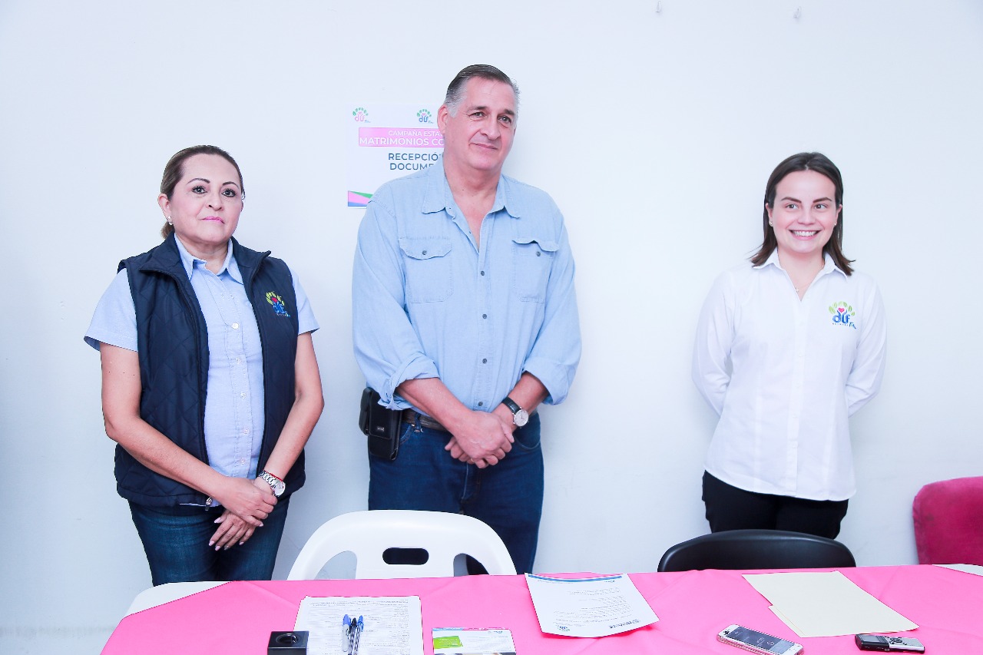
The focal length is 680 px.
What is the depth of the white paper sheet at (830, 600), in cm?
129.7
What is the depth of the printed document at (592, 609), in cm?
126.6
